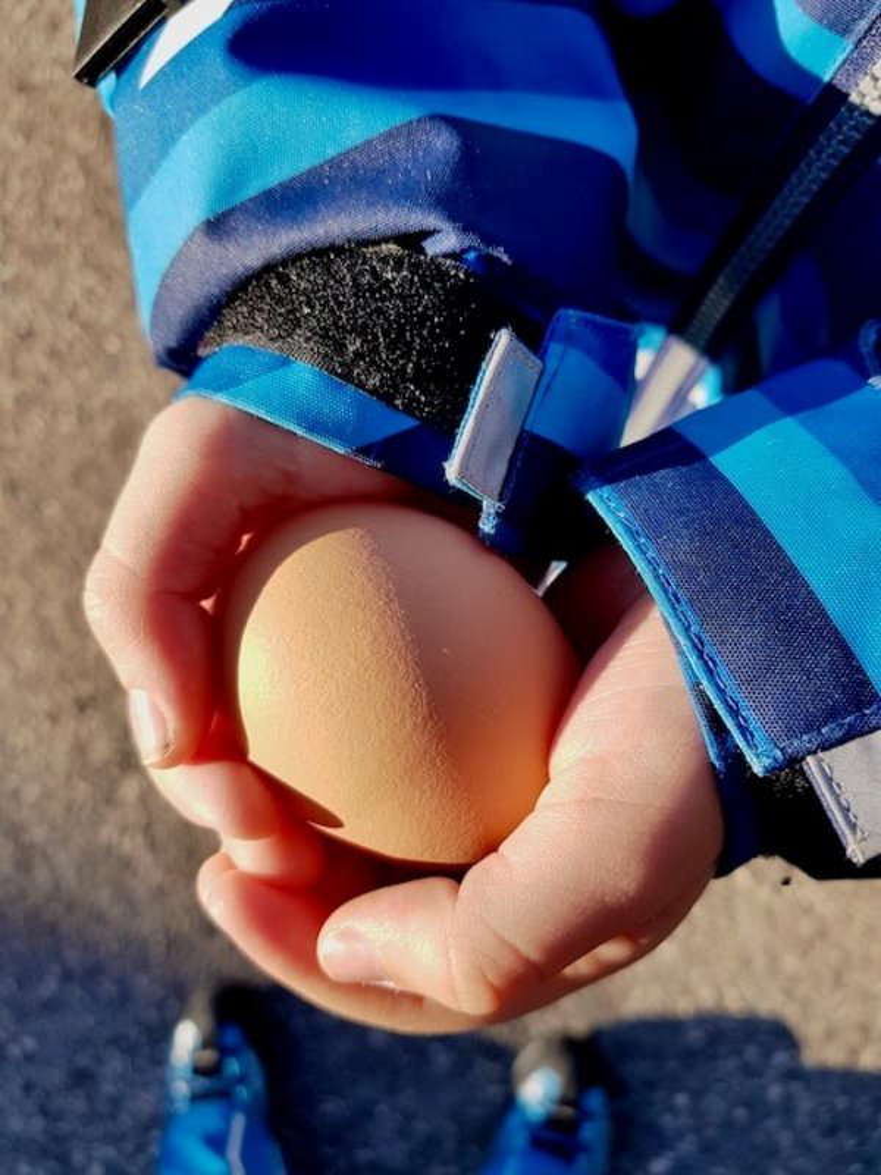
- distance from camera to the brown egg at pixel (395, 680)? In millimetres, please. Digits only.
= 223
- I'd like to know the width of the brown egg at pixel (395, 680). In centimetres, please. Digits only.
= 4.2
